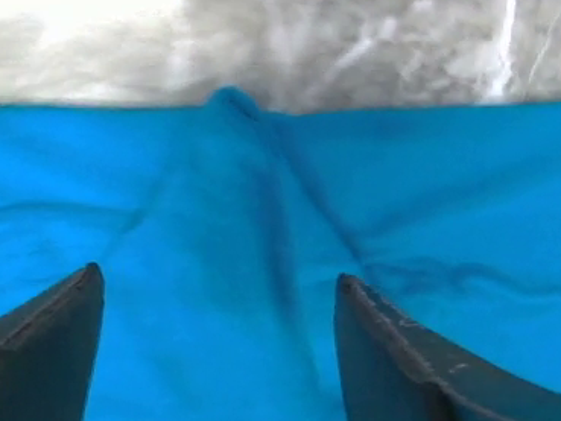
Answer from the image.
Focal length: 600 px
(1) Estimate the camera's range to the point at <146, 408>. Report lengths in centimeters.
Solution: 26.8 cm
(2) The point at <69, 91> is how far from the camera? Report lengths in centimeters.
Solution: 21.8 cm
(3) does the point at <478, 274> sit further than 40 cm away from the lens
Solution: nope
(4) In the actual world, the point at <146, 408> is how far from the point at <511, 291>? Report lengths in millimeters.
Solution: 170 mm
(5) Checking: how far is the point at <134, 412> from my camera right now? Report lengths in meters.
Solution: 0.268 m
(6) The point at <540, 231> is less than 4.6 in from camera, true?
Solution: nope
